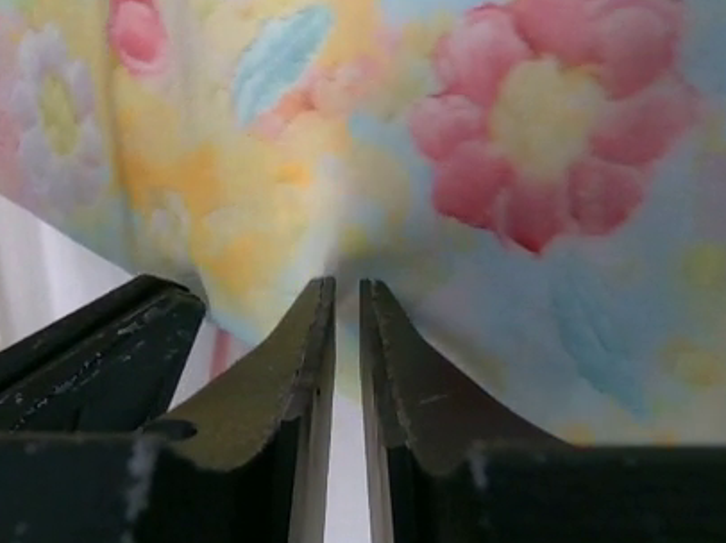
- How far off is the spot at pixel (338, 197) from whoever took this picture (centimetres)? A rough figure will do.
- The spot at pixel (338, 197) sits about 17 cm away.
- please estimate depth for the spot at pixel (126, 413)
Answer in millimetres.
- It's roughly 163 mm from the lens.
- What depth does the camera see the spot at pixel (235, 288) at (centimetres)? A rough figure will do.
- That's 18 cm.
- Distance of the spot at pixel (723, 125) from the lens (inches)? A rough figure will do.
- Depth: 5 in.
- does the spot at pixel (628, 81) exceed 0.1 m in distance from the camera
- Yes.
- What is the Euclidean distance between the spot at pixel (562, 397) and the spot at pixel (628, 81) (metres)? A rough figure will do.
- Somewhere around 0.06 m.
